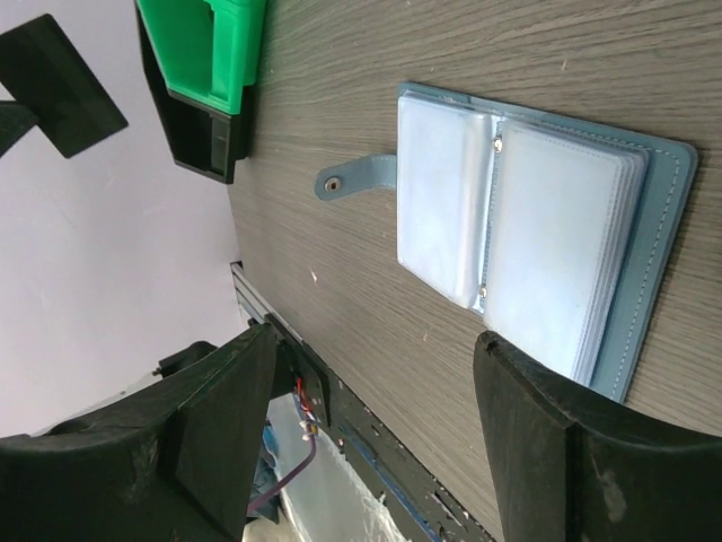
Q1. Is point (720, 276) more than 20cm from where the picture was taken? Write 1 for yes and 0 for no.
A1. 0

Q2. Is point (425, 237) more than 30cm from where the picture was taken? Write 1 for yes and 0 for no.
A2. 0

Q3. Is point (235, 290) more than 200cm from where the picture was taken? Write 1 for yes and 0 for no.
A3. 0

Q4. Is point (187, 93) more than 99cm from where the picture was taken? Write 1 for yes and 0 for no.
A4. 0

